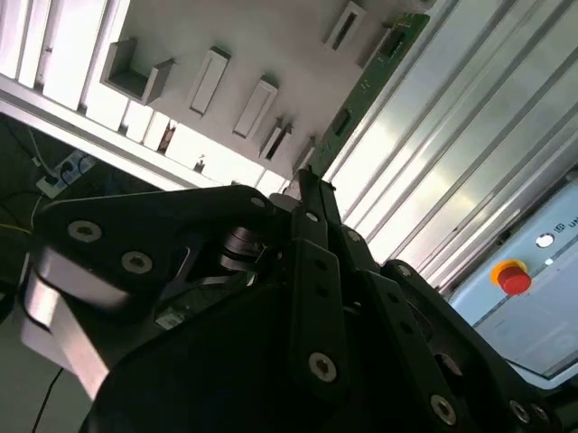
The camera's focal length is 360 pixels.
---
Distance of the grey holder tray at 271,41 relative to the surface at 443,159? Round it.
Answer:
About 20 cm.
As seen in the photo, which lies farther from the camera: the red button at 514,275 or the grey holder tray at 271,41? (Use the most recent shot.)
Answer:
The red button.
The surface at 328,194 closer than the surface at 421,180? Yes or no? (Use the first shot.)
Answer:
Yes.
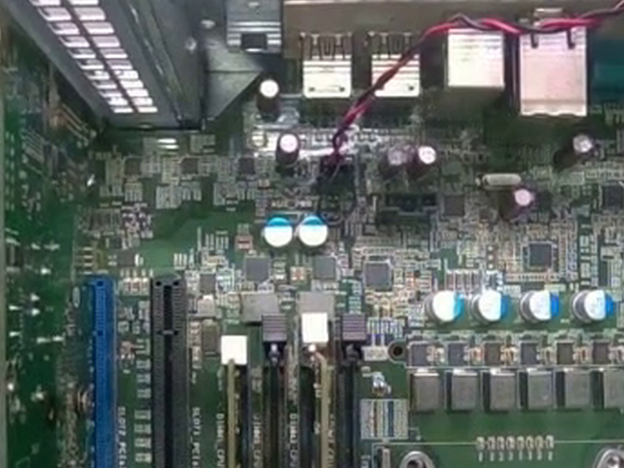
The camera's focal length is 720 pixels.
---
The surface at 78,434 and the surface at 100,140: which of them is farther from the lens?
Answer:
The surface at 100,140.
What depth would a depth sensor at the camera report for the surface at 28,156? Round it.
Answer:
About 14 cm.
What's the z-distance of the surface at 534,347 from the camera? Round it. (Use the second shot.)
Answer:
About 20 cm.
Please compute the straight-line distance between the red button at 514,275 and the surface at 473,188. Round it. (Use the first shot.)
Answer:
About 10 cm.
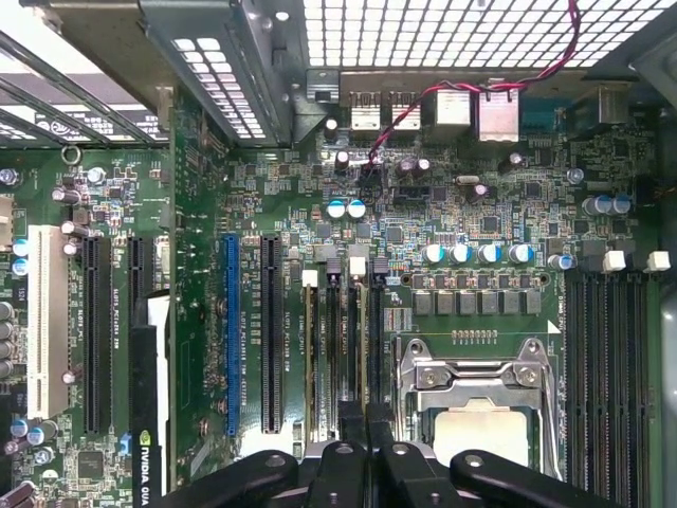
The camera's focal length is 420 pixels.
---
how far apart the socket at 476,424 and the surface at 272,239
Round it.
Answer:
About 13 cm.
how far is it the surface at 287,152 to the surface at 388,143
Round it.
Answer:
About 5 cm.
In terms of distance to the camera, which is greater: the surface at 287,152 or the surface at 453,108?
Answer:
The surface at 287,152.
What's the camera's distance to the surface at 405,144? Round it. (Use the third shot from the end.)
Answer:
About 35 cm.
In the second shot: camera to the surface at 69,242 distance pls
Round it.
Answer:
About 17 cm.
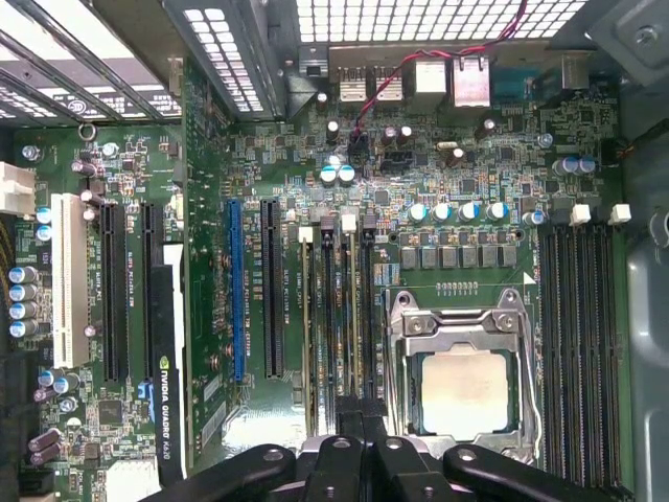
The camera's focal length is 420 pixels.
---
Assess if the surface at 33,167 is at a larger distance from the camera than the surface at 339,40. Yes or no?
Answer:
Yes.
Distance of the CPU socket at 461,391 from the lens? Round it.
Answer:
About 21 cm.
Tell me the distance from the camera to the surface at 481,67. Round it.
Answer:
About 19 cm.
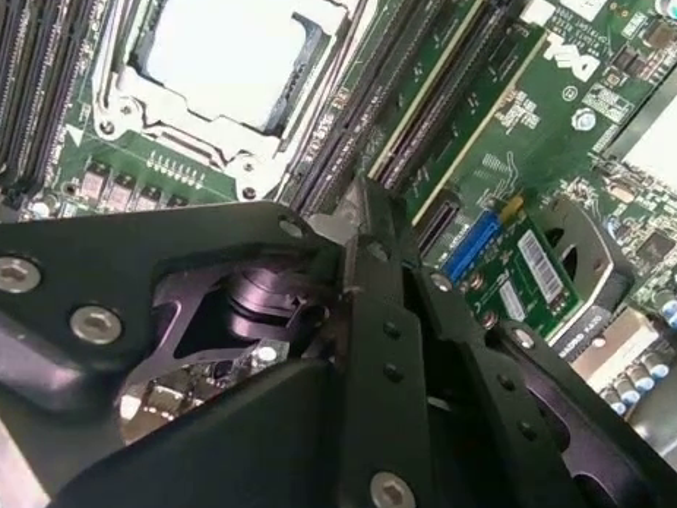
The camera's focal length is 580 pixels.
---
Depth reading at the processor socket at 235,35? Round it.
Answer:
About 18 cm.
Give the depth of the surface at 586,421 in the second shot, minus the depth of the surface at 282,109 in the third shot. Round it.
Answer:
3 cm.
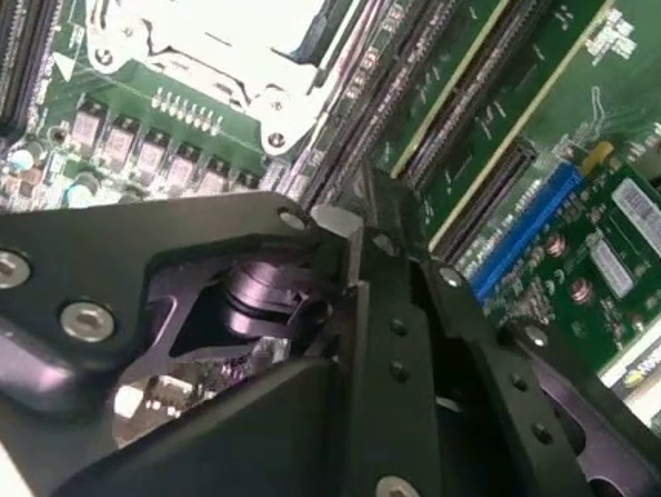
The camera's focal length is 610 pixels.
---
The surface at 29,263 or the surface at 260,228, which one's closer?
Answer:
The surface at 29,263.
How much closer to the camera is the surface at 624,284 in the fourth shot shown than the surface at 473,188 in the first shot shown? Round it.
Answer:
15 cm.
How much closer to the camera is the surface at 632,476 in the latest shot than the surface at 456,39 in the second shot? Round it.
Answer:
8 cm.
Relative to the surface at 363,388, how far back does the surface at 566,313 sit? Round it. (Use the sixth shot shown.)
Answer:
About 9 cm.
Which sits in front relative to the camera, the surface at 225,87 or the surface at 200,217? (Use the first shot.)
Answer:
The surface at 200,217.
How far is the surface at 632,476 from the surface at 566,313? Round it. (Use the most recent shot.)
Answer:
About 7 cm.
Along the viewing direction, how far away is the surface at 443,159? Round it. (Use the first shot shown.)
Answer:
About 35 cm.
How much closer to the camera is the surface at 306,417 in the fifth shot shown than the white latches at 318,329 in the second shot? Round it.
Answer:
10 cm.
